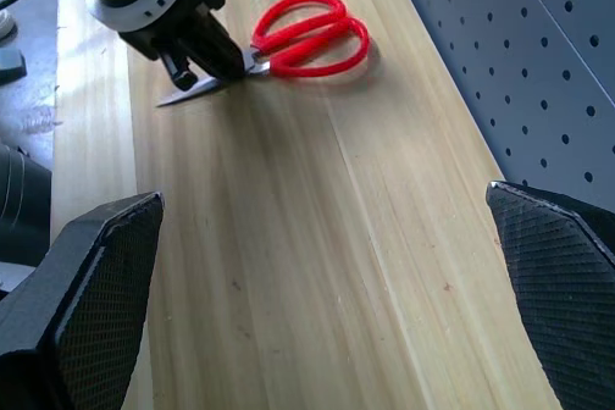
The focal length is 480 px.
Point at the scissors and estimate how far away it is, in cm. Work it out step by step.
Location: (280, 55)
Opposite edges: (253, 35), (369, 35)
Apparent span = 369 - 253 = 116 px
Actual span ≈ 8.9 cm
Depth = focal length * actual span / apparent span = 480 * 8.9 / 116 = 36.8 cm
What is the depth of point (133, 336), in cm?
8.3
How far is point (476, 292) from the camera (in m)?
0.272
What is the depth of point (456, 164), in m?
0.318
